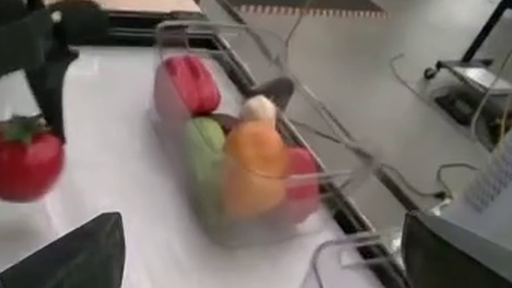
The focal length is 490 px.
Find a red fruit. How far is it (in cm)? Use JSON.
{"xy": [20, 150], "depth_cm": 37.1}
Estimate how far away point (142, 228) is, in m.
0.467
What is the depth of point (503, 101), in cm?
297.9
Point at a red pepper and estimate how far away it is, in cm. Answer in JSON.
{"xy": [187, 95], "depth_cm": 53.8}
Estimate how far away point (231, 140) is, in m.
0.460
